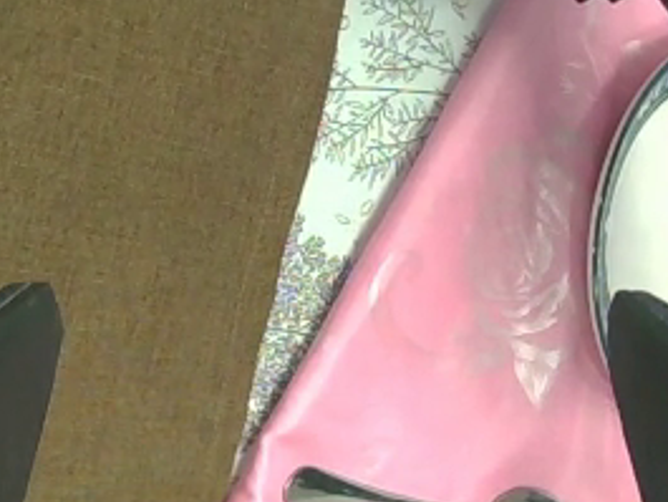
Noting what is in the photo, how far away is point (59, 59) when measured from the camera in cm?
30.5

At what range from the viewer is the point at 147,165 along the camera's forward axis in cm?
32.8

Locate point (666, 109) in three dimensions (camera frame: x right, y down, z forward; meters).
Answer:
(0.162, -0.069, 0.477)

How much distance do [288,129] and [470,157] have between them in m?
0.09

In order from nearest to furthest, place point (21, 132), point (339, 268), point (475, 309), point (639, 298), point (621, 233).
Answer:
1. point (639, 298)
2. point (21, 132)
3. point (339, 268)
4. point (475, 309)
5. point (621, 233)

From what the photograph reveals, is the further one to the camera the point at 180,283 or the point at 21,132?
the point at 180,283

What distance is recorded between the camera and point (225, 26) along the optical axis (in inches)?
13.26

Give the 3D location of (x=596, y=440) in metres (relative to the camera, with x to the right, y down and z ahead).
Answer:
(0.127, 0.091, 0.483)

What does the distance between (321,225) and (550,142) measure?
123 mm

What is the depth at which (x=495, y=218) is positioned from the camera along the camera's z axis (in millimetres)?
424

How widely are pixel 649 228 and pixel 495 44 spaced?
0.455 feet

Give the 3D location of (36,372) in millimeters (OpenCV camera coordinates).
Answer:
(-42, 17, 142)

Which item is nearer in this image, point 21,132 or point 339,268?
point 21,132

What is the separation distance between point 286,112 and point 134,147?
0.196 feet

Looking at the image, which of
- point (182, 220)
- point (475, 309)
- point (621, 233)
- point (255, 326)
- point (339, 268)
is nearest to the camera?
point (182, 220)

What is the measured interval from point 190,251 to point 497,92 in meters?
0.15

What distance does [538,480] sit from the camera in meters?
0.47

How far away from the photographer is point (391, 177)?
39.5 centimetres

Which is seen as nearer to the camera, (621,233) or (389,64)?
(389,64)

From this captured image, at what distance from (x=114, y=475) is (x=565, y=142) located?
241 mm

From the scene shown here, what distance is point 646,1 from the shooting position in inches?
18.09

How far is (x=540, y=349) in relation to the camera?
453mm

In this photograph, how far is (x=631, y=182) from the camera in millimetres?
470
